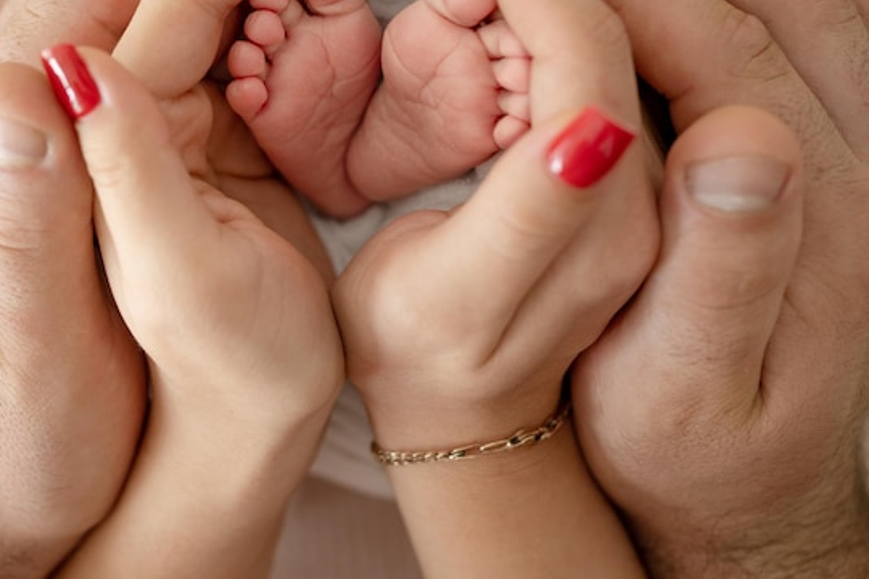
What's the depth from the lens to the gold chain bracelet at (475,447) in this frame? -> Approximately 47.4 centimetres.
